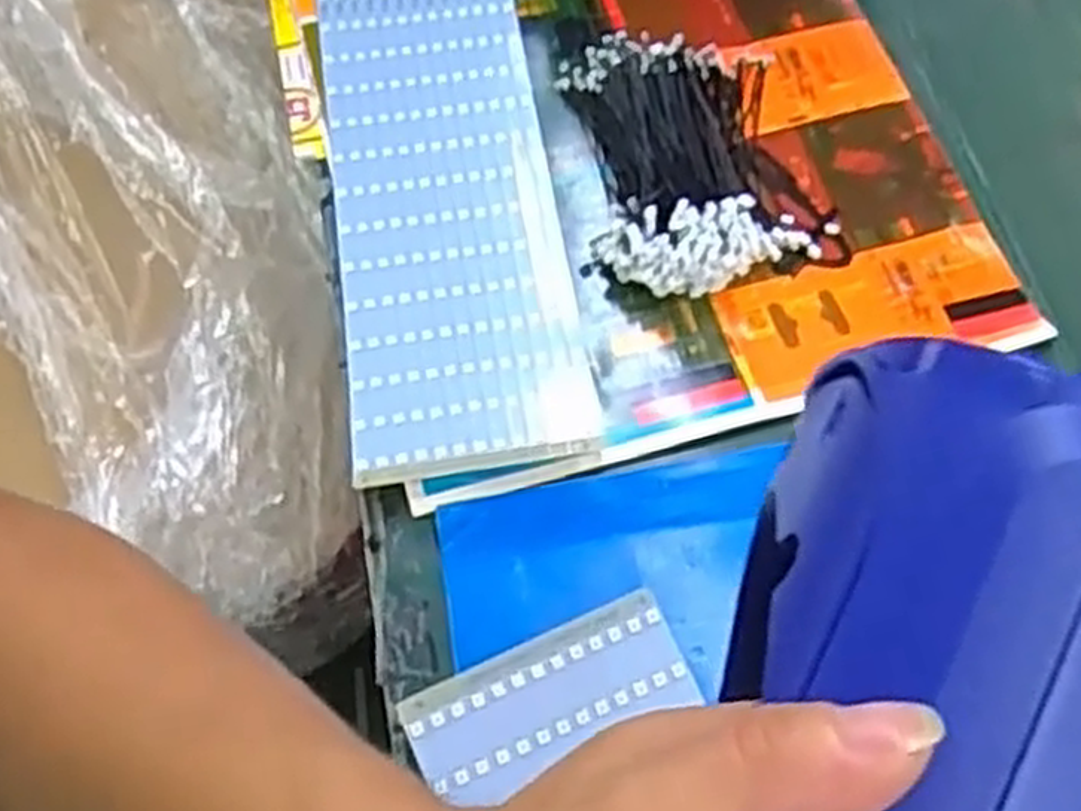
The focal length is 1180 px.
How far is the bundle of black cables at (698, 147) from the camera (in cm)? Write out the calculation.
Edges: (588, 243), (841, 241)
Real size ≈ 15.4 cm
Size in pixels = √((841 − 588)² + (243 − 241)²) = 253 px
Depth = focal length × real size ÷ size in pixels = 1180 × 15.4 ÷ 253 = 71.8 cm
